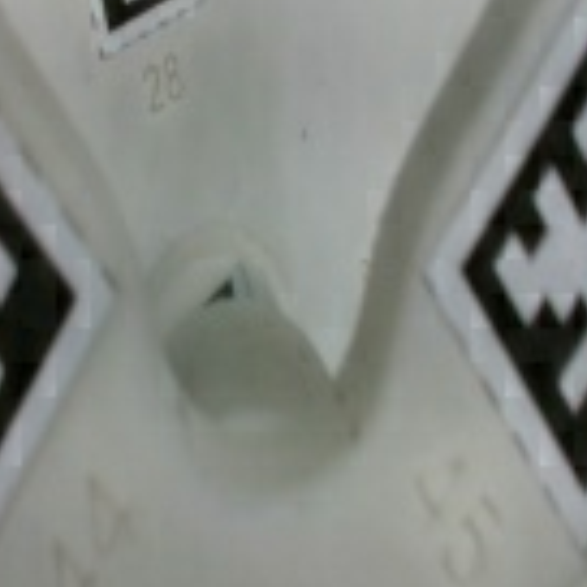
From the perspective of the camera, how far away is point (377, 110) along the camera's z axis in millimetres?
174

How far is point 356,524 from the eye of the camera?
6.6cm

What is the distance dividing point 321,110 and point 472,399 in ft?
0.360

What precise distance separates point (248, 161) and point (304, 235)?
0.70 inches

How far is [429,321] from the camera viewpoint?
2.58 inches

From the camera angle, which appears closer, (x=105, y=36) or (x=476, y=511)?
(x=476, y=511)

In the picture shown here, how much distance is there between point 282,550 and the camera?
6.5cm

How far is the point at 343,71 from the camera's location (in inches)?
6.75

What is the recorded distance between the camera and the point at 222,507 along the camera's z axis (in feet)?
0.209

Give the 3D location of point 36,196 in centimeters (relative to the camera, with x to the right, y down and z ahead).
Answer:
(-2.3, -0.5, 5.8)

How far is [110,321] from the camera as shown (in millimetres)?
60

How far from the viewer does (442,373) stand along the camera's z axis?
6.6 cm

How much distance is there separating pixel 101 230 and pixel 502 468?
1.59 inches

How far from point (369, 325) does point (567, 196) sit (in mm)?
20

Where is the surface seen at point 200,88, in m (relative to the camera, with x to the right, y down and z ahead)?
(-0.023, -0.028, 0.166)

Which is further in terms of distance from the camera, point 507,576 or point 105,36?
point 105,36

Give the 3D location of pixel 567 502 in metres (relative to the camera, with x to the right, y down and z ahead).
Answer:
(0.027, 0.012, 0.070)

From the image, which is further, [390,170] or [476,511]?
[390,170]

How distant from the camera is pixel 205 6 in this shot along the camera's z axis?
0.164 meters

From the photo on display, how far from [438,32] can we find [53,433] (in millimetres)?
134
